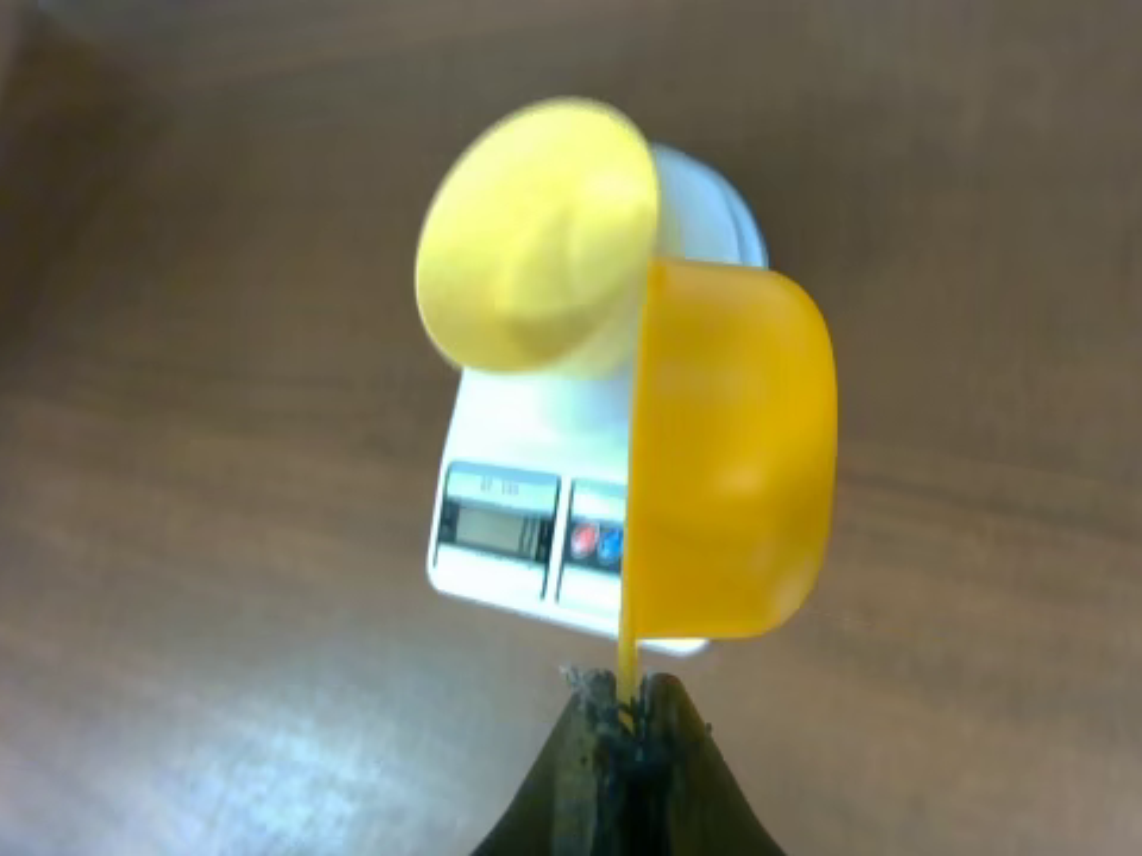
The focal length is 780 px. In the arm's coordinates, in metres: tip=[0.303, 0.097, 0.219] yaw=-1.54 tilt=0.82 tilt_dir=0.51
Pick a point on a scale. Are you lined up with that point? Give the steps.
Scale: at (529, 524)
Spot straight below the gripper: (904, 668)
Error right in the picture ≈ -0.161 m
Error up in the picture ≈ 0.061 m
Picture right, in the arm's axes = (cos(yaw), sin(yaw)) = (cos(-1.54), sin(-1.54)) = (0.031, -1.000)
Picture up, in the arm's axes = (-sin(yaw), cos(yaw)) = (1.000, 0.031)
Move = error right * picture right + error up * picture up = -0.161 * (0.031, -1.000) + 0.061 * (1.000, 0.031) = (0.056, 0.163) m
New position = tip + move = (0.303, 0.097) + (0.056, 0.163) = (0.359, 0.260) m
Length of the move = sqrt(0.056^2 + 0.163^2) = 0.172 m
Lined up (within 0.02 m)? 0.172 >= 0.02, so no
